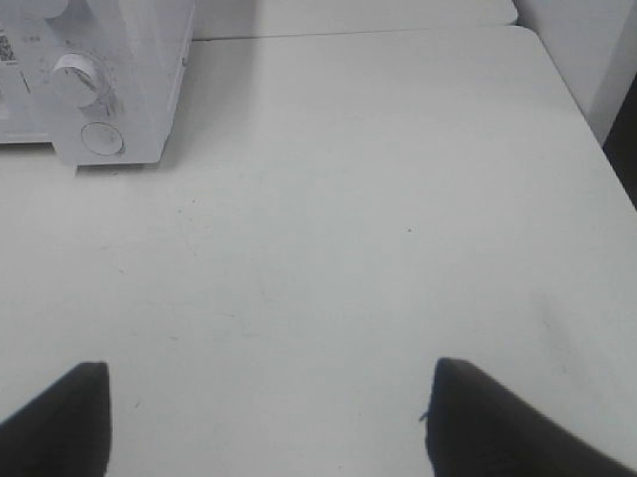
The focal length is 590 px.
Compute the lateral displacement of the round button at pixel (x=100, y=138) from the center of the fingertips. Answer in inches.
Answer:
Left 5.5 inches
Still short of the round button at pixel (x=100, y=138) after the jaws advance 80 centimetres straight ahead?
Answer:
No
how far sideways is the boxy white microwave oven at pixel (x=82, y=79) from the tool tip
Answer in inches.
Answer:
Left 5.3 inches
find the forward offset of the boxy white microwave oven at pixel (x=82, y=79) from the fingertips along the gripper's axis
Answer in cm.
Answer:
Approximately 37.0 centimetres
